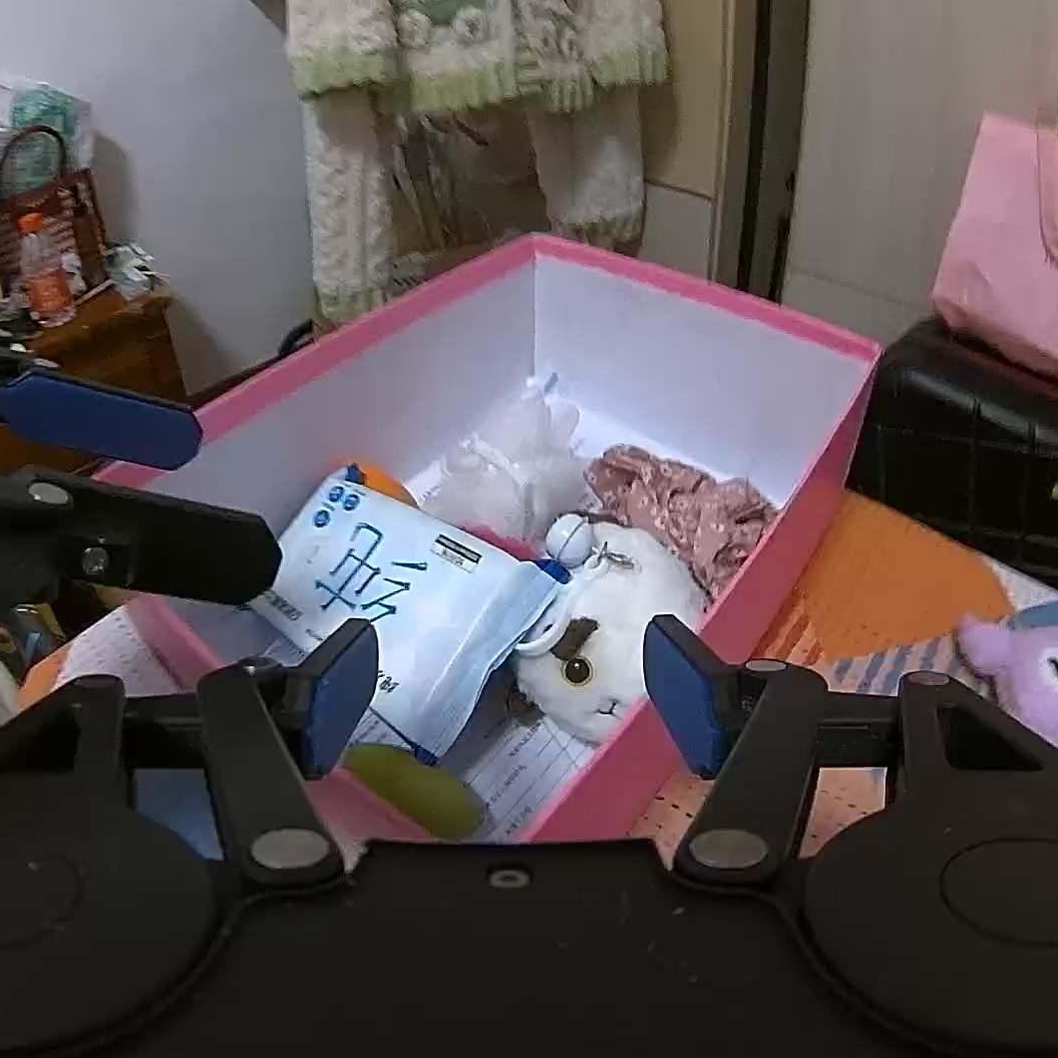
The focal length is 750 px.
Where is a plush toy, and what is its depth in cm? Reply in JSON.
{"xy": [578, 664], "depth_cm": 25.0}
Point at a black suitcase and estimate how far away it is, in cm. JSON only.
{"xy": [999, 457], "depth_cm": 70.6}
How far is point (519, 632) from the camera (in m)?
0.257
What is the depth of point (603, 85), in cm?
97.6
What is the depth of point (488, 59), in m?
0.854
